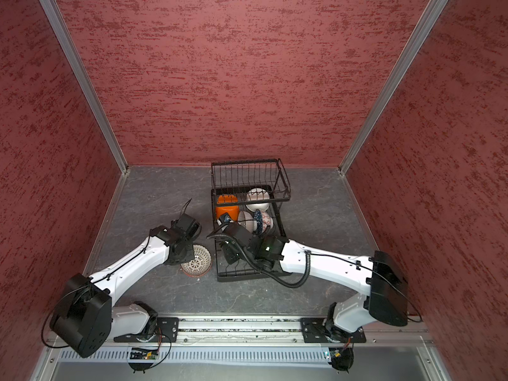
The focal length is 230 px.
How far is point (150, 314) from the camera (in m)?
0.646
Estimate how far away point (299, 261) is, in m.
0.511
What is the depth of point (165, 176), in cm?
120.3
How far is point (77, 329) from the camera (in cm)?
41.3
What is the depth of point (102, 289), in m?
0.427
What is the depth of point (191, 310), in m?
0.792
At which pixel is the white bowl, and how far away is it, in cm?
(263, 207), 100.7 cm
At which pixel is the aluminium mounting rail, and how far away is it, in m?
(192, 330), 0.763 m
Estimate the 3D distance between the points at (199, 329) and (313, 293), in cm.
42.3
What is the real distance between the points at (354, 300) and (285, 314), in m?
0.299
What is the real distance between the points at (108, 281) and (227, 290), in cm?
49.6
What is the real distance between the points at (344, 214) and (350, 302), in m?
0.564
